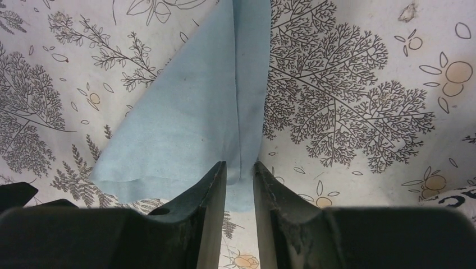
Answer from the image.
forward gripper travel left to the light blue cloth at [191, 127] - 1.9 cm
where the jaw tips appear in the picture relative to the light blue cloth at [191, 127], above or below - Below
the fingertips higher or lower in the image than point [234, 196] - Higher
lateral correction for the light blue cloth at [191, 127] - Left
